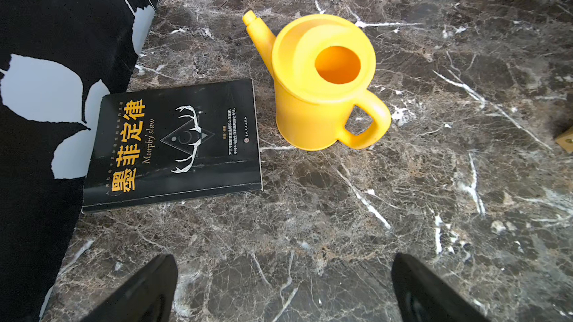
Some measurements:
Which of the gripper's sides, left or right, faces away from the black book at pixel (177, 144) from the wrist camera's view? right
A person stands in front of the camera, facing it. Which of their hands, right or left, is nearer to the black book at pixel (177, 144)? right
